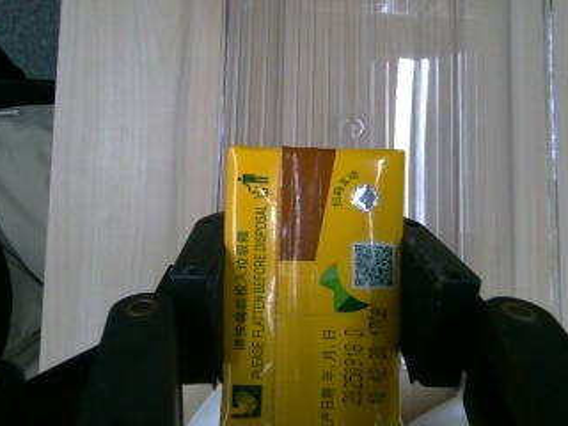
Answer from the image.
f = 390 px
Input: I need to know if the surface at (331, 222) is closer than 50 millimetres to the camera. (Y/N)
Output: N
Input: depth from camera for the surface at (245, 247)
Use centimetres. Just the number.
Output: 7
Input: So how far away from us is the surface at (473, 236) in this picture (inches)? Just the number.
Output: 10
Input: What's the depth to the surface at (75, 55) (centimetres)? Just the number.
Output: 24
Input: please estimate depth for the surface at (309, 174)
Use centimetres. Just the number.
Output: 7
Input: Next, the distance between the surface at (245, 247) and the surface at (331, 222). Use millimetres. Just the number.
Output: 16
